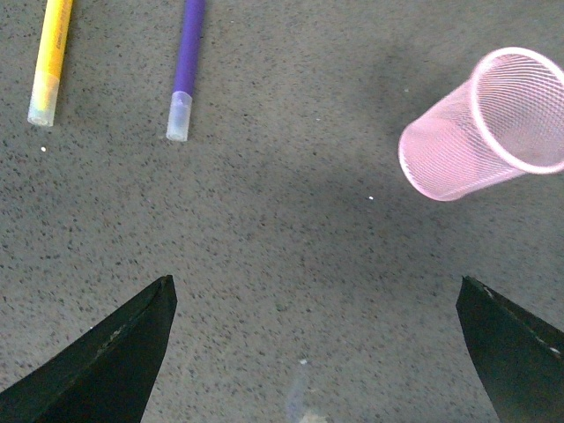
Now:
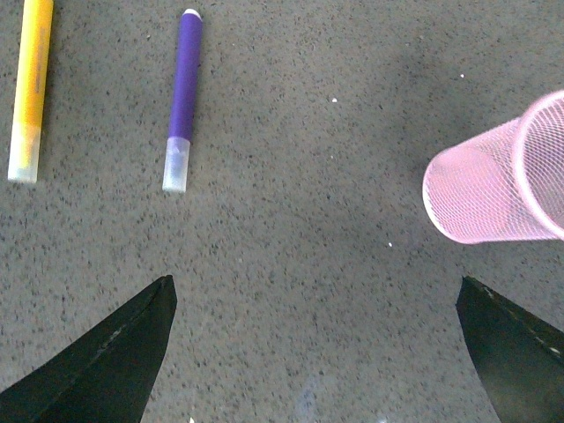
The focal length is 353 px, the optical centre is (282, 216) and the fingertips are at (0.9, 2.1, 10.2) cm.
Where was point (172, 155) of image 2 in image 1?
[176, 106]
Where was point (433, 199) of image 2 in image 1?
[408, 159]
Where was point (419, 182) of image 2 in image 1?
[395, 145]
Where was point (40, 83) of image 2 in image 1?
[62, 41]
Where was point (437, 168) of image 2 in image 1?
[411, 131]
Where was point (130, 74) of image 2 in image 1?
[141, 41]
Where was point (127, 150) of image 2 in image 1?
[135, 103]
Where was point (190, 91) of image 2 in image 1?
[193, 54]
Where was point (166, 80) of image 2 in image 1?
[172, 47]
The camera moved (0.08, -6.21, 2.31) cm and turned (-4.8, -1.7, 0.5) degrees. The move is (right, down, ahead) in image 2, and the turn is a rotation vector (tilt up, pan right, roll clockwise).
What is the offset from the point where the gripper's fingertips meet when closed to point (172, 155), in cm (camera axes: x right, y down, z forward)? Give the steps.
Same point in image 1: (176, 106)
Lens distortion: small
With the camera's turn undone = (176, 106) rotated by (4.8, 1.7, -0.5) degrees = (183, 75)
Disparity in y = 75 - 155 = -80 px
Pixels from centre = 75 - 216 = -141 px
Depth = (focal length * move down - pixels from centre * move ahead) / disparity = (353 * (-6.21) - (-141) * 2.31) / (-80) = (-2192.13 - (-325.71)) / (-80) = -1866.42 / (-80) = 23.3 cm
Right of the camera = (x - centre x) * depth / focal length = (172 - 282) * 23.3 / 353 = -7.3 cm
Down from the camera = (y - centre y) * depth / focal length = (155 - 216) * 23.3 / 353 = -4.0 cm
From the fingertips = (right, down, depth) - fingertips = (-7.3, -4.0, 23.3) - (0.9, 2.1, 10.2) = (-8.2, -6.1, 13.1) cm
Between the fingers? no
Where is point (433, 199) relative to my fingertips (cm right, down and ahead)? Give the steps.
Same point in image 1: (408, 159)
Lens distortion: small
With the camera's turn undone = (408, 159) rotated by (4.8, 1.7, -0.5) degrees = (422, 126)
Disparity in y = 126 - 199 = -73 px
Pixels from centre = 126 - 216 = -90 px
Depth = (focal length * move down - pixels from centre * move ahead) / disparity = (353 * (-6.21) - (-90) * 2.31) / (-73) = (-2192.13 - (-207.9)) / (-73) = -1984.23 / (-73) = 27.2 cm
Right of the camera = (x - centre x) * depth / focal length = (433 - 282) * 27.2 / 353 = 11.6 cm
Down from the camera = (y - centre y) * depth / focal length = (199 - 216) * 27.2 / 353 = -1.3 cm
From the fingertips = (right, down, depth) - fingertips = (11.6, -1.3, 27.2) - (0.9, 2.1, 10.2) = (10.7, -3.4, 17.0) cm
Between the fingers? no
